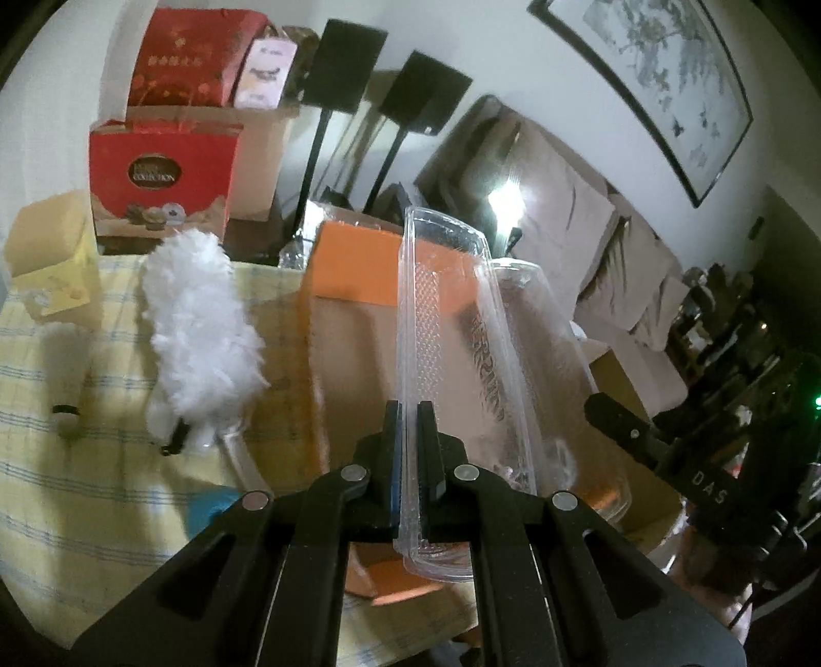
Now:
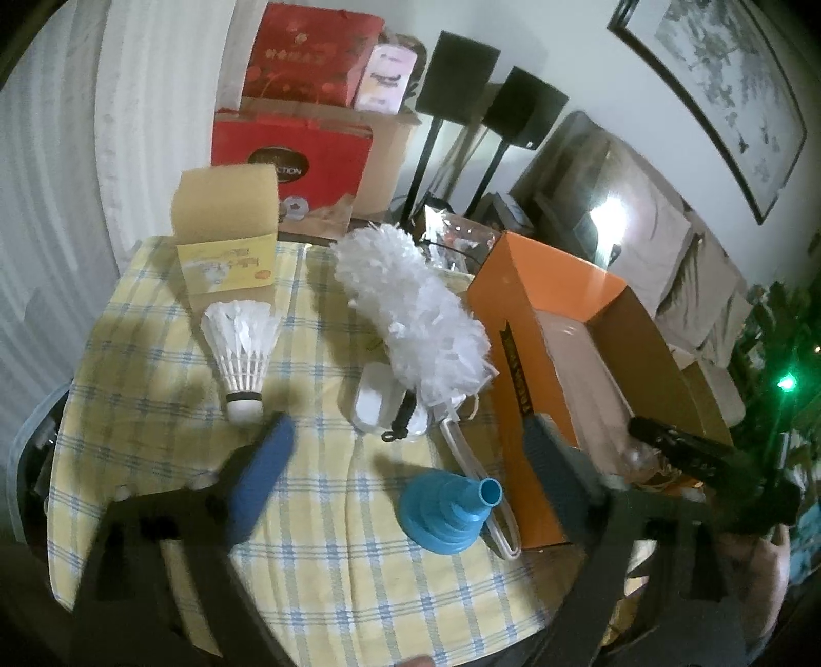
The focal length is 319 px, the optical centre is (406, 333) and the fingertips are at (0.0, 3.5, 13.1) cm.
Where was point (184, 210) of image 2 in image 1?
[15, 245]
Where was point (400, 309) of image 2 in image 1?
[169, 319]
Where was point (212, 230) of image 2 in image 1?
[36, 260]
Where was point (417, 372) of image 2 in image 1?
[171, 386]
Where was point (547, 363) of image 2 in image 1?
[324, 369]
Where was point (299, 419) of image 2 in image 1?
[106, 431]
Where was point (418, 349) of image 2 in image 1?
[174, 362]
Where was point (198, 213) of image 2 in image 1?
[24, 246]
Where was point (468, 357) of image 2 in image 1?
[228, 368]
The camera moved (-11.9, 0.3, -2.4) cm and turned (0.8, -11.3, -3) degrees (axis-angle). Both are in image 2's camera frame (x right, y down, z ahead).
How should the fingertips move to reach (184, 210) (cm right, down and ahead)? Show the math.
Match in image 1: (15, 245)
Lens distortion: too large to triangulate
Estimated depth ≈ 15.6 cm
Right of the camera ≈ -14.2 cm
Down from the camera ≈ -7.9 cm
From the fingertips = (right, down, depth) - fingertips = (-14.2, -7.9, 15.6) - (0.0, 3.5, 13.1) = (-14.2, -11.4, 2.5) cm
Would the fingertips close on that exact spot? no
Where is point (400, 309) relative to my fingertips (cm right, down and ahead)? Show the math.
Match in image 1: (169, 319)
Lens distortion: too large to triangulate
Estimated depth ≈ 22.2 cm
Right of the camera = (x - centre x) × depth / focal length = (400 - 406) × 22.2 / 319 = -0.4 cm
Down from the camera = (y - centre y) × depth / focal length = (309 - 333) × 22.2 / 319 = -1.7 cm
From the fingertips = (right, down, depth) - fingertips = (-0.4, -1.7, 22.2) - (0.0, 3.5, 13.1) = (-0.4, -5.2, 9.1) cm
Would the fingertips close on that exact spot? no
